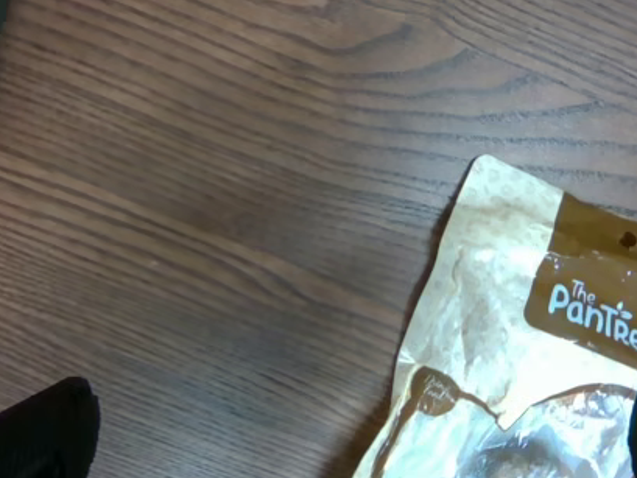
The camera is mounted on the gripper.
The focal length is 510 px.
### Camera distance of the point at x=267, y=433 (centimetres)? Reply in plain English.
Looks like 24.8 cm.

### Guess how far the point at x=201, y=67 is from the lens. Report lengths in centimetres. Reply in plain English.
It's 23.2 cm away.

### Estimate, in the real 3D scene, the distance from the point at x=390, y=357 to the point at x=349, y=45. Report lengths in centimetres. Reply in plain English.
Estimated: 14.6 cm.

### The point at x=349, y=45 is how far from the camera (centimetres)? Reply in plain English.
Somewhere near 22.7 cm.

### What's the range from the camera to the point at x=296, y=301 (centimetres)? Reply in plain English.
The camera is 24.0 cm from the point at x=296, y=301.

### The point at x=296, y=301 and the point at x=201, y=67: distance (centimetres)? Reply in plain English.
Estimated: 11.6 cm.

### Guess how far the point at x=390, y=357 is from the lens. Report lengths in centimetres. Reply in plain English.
Looks like 24.0 cm.

